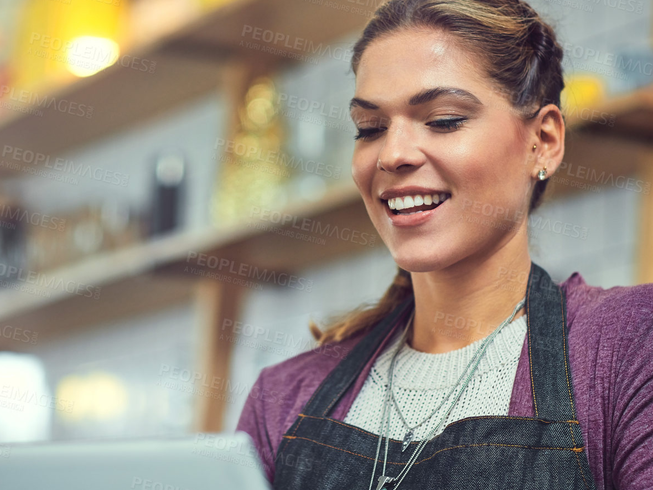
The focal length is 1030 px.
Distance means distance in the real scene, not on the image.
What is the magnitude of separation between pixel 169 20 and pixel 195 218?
61cm

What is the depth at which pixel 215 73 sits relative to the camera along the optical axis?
2.85 metres

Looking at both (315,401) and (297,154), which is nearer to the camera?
(315,401)

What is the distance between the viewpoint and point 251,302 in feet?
9.51

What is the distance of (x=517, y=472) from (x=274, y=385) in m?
0.46

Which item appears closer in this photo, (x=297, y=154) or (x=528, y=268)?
(x=528, y=268)

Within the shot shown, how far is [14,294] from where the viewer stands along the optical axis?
10.4ft

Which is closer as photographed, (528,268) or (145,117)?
(528,268)

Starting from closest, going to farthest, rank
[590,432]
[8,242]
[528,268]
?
[590,432] < [528,268] < [8,242]

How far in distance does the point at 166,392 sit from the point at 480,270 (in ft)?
6.17

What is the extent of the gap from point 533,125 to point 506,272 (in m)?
0.19

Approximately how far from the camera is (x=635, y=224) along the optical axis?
2101mm

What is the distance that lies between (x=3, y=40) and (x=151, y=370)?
127 centimetres

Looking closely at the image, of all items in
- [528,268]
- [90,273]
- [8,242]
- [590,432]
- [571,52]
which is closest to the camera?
[590,432]

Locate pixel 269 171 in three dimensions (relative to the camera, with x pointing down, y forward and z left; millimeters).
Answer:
(-176, 2486, 137)

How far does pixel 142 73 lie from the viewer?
9.39 ft

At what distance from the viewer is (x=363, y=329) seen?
154cm

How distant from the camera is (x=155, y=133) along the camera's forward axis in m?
3.38

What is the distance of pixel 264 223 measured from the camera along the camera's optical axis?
233cm

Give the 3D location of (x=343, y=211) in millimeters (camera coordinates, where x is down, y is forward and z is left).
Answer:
(-71, 2212, -36)

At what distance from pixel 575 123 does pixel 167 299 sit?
64.4 inches

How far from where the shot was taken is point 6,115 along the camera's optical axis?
3.13 m

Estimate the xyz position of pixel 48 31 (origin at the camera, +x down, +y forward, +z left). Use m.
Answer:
(-0.66, 3.18, 0.86)
